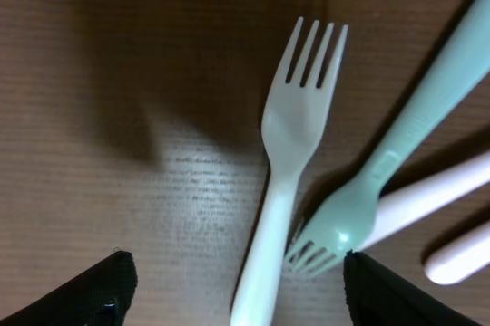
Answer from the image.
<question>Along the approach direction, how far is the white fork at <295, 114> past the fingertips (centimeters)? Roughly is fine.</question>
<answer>About 5 cm.</answer>
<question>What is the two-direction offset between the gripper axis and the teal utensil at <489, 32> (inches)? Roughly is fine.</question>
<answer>To center the teal utensil at <489, 32> on the tool axis, the gripper moves 4 in to the right and 3 in up.</answer>
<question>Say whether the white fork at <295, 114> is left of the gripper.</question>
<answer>No</answer>
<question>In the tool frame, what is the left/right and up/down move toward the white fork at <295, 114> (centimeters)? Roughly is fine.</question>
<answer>Aligning the claw with the white fork at <295, 114> in the gripper's own frame takes 3 cm to the right and 4 cm up.</answer>
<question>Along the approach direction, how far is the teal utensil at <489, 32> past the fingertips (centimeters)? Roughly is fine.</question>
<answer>5 cm from the fingertips.</answer>
